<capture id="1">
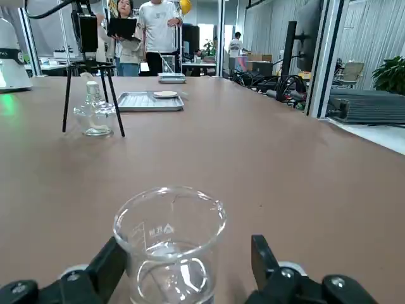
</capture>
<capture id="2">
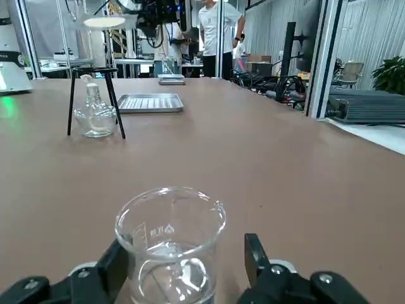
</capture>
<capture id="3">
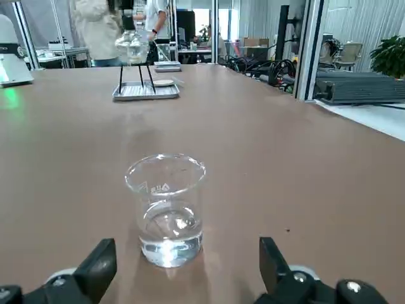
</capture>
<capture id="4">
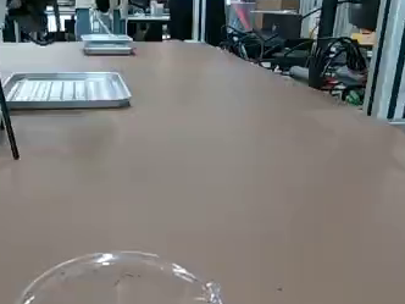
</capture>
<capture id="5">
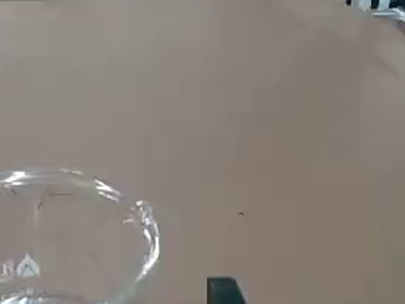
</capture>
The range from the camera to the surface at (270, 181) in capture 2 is 324 mm.
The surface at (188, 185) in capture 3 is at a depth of 211 mm.
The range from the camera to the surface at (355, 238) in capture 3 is 216 mm.
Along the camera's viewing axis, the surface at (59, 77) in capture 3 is 1181 mm out.
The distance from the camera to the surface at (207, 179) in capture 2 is 326 mm.
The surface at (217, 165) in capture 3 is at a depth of 344 mm.
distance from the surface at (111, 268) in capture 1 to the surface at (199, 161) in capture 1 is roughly 260 mm
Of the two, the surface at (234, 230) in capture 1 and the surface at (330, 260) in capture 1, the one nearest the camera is the surface at (330, 260) in capture 1.
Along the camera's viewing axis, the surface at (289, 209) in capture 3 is 254 mm out.
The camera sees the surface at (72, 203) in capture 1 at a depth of 260 mm.
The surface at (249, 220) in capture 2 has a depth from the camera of 246 mm.
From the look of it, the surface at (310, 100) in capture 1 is 628 mm from the camera.
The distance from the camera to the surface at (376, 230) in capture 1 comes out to 234 mm.
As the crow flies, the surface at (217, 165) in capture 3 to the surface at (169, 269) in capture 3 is 178 mm.
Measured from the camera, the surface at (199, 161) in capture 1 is 373 mm away.
